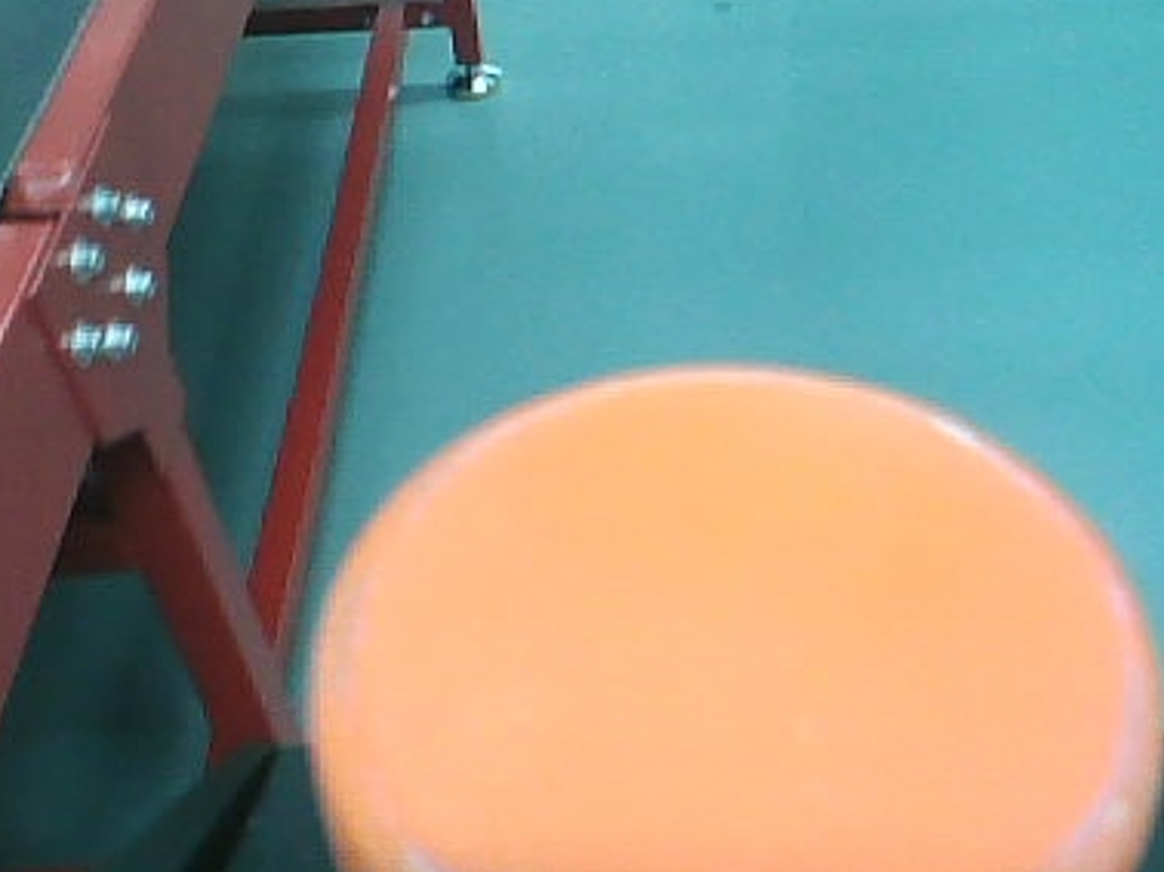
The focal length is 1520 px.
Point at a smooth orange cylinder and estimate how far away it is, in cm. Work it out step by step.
Location: (737, 660)
Edge pixels: (318, 788), (1162, 788)
Size in pixels = 1162 - 318 = 844 px
Real size ≈ 4.6 cm
Depth = focal length · real size / size in pixels = 1520 · 4.6 / 844 = 8.3 cm
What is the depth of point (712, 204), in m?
1.932
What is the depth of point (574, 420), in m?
0.103
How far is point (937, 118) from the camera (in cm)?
204.4
